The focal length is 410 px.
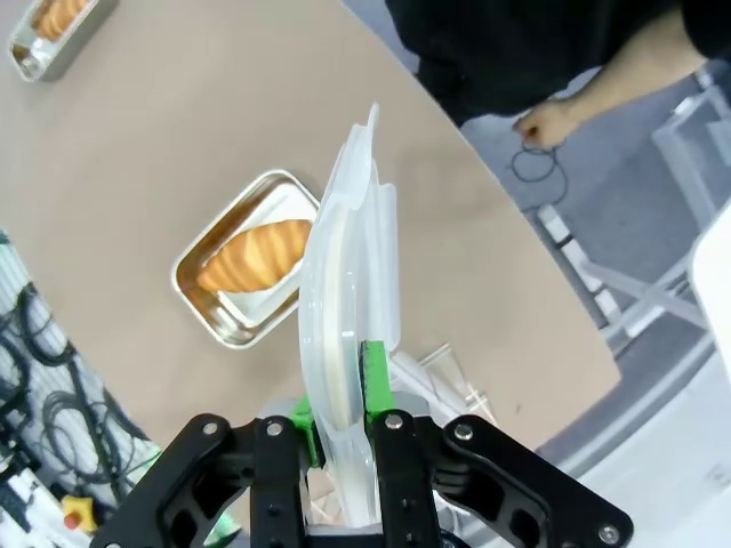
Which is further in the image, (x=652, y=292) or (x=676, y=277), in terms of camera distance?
(x=676, y=277)

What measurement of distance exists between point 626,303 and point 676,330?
1.058 feet

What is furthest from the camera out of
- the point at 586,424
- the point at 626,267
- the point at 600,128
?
the point at 586,424

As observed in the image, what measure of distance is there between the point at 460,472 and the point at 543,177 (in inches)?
55.00

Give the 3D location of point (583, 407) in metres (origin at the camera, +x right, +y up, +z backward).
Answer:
(0.297, -0.169, -0.499)

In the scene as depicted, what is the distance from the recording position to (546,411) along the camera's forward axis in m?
0.50

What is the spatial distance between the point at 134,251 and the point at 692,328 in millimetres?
1916

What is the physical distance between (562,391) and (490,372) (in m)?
0.11

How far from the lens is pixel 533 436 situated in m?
0.51

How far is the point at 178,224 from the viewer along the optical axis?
480 millimetres

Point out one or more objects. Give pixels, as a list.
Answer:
- clear lid [343, 307]

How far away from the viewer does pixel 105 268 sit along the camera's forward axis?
49.6 cm

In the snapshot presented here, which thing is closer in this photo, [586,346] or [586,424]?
[586,346]

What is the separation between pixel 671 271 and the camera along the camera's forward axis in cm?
133.3

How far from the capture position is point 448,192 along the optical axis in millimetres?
459

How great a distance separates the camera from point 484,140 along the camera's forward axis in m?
1.29

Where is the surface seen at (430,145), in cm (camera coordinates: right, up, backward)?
(7.3, 15.5, -45.0)

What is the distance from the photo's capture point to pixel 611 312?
1.36 m
